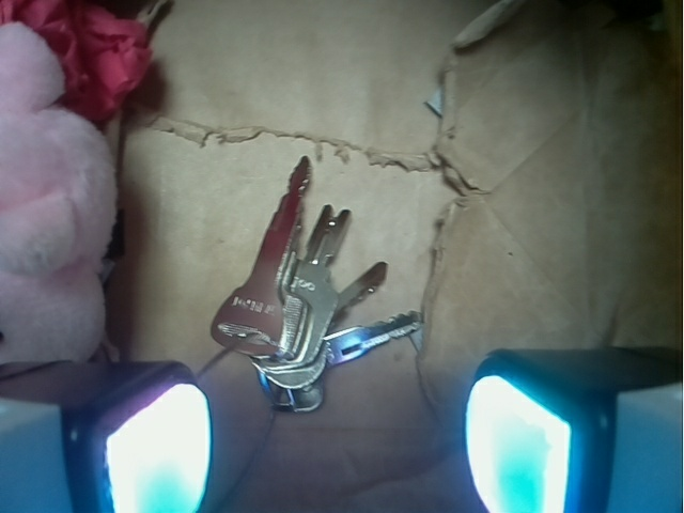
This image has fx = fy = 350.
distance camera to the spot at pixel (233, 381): 10 centimeters
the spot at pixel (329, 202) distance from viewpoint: 11 centimeters
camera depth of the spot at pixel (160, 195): 10 centimeters
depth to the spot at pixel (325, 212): 11 centimeters
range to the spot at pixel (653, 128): 10 centimeters
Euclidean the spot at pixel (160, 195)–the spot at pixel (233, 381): 6 centimeters
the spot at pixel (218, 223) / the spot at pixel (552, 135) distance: 12 centimeters
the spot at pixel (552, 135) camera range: 12 centimeters
